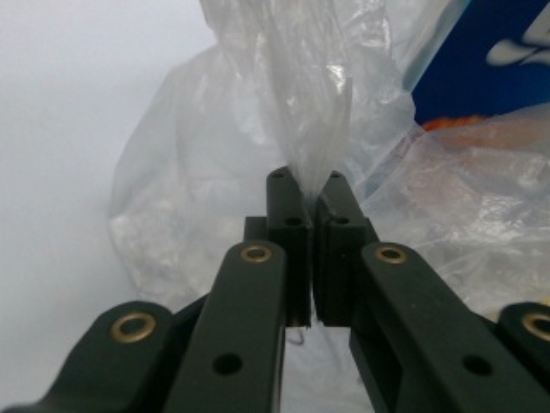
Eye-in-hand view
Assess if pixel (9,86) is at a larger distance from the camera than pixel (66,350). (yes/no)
Yes

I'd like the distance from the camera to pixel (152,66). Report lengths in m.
0.282

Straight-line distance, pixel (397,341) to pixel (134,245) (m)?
0.163

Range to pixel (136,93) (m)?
0.262

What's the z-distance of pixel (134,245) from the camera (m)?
0.195

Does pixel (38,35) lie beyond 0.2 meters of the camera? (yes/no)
Yes

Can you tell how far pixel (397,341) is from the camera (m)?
0.061

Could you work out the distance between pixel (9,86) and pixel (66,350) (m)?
0.180

